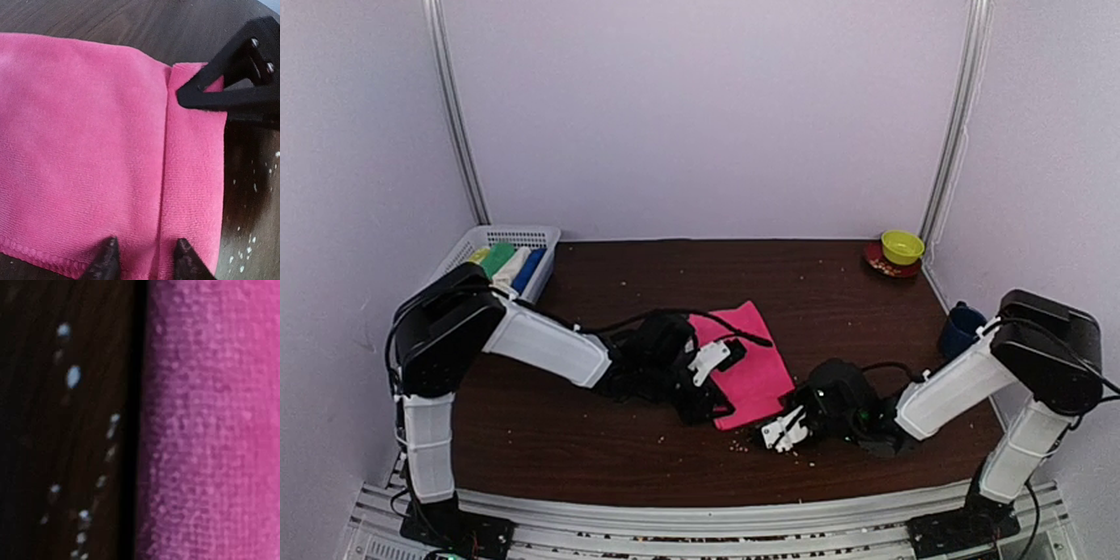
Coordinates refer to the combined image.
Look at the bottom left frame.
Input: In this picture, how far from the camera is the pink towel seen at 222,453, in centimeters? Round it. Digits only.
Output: 6
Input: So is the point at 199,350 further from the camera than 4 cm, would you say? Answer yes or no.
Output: yes
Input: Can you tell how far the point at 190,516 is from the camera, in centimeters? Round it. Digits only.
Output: 6
